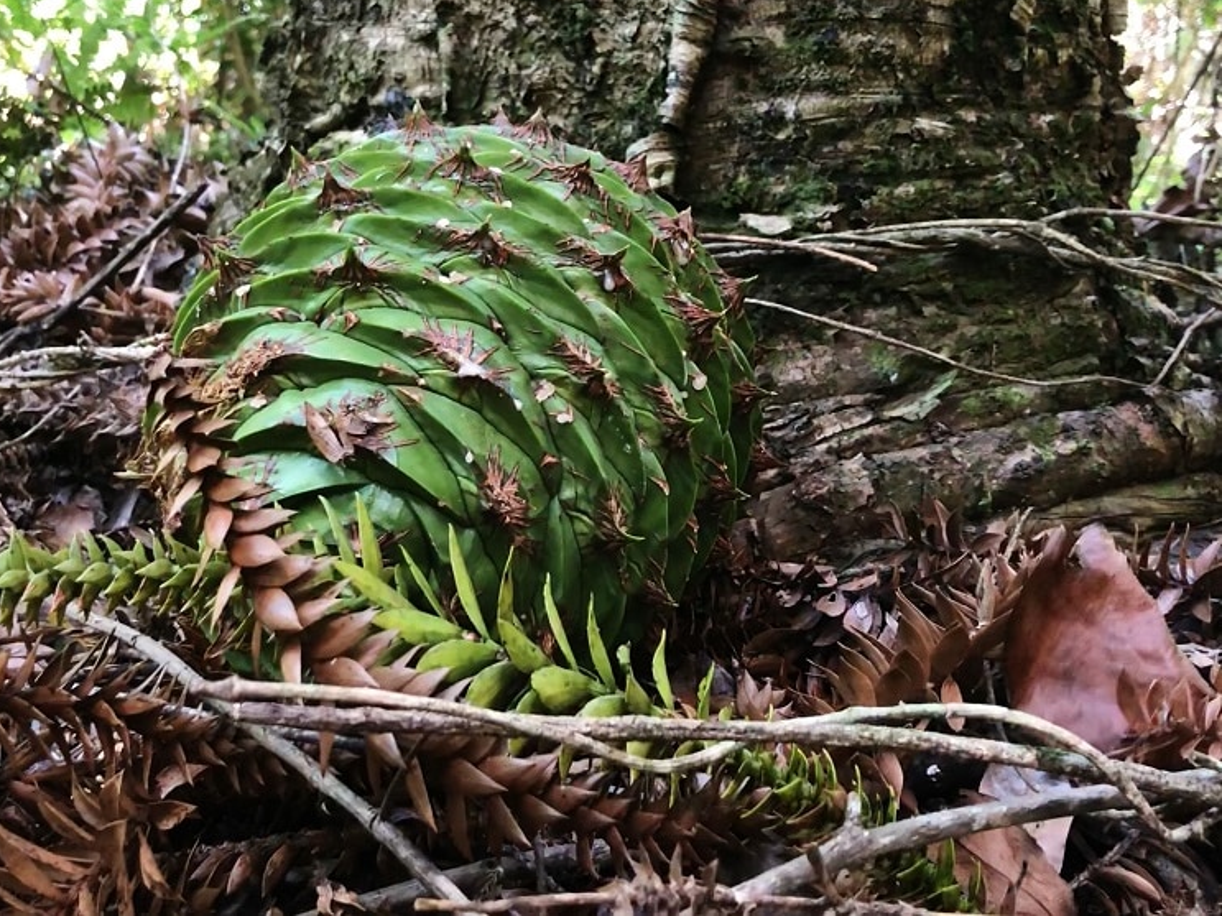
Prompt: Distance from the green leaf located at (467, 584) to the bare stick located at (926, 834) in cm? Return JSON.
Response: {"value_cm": 16.5}

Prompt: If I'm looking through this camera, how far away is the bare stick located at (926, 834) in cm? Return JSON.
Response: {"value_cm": 41.1}

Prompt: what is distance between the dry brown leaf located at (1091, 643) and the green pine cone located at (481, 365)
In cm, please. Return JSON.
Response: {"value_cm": 25.5}

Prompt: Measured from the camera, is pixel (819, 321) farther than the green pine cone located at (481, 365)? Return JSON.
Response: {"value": true}

